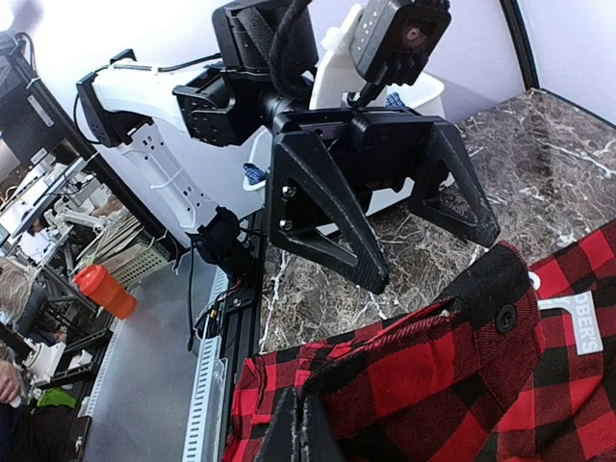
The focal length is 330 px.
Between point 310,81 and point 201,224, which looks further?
point 201,224

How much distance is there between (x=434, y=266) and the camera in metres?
0.42

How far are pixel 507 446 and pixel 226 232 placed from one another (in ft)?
1.66

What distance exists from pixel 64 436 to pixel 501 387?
0.88 meters

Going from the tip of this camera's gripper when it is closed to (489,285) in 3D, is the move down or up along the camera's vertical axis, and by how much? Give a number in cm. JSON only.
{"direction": "up", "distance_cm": 3.1}

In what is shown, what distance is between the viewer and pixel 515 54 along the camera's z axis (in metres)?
0.58

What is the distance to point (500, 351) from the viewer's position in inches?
4.10

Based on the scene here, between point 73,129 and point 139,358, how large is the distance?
0.55 metres

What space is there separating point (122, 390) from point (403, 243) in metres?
0.62

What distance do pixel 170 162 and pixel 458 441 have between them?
0.50 m

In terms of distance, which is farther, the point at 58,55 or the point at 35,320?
the point at 35,320

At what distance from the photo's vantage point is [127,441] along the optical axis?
1.477ft

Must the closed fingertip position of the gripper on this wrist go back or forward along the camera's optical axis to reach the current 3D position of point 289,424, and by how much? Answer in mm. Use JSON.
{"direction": "back", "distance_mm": 23}

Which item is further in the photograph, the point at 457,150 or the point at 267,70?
the point at 267,70

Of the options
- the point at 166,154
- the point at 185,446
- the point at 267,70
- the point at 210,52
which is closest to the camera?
the point at 267,70

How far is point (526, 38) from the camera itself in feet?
1.74

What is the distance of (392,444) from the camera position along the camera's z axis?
89 millimetres

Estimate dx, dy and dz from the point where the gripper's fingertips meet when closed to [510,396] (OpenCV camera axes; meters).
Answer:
(0.086, 0.015, 0.010)

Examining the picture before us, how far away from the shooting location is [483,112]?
608 millimetres

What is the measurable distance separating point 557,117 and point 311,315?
580 mm

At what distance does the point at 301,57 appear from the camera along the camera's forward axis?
0.21 meters

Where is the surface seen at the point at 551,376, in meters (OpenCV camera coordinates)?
(0.235, 0.135, 0.224)

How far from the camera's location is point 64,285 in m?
2.82

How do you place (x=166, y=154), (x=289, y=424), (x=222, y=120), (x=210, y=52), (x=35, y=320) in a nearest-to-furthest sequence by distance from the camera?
(x=289, y=424), (x=222, y=120), (x=166, y=154), (x=210, y=52), (x=35, y=320)

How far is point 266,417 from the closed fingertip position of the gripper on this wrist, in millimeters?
331

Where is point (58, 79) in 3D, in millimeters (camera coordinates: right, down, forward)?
(-560, -354, 568)

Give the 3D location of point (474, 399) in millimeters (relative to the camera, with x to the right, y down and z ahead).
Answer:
(64, 62, 99)
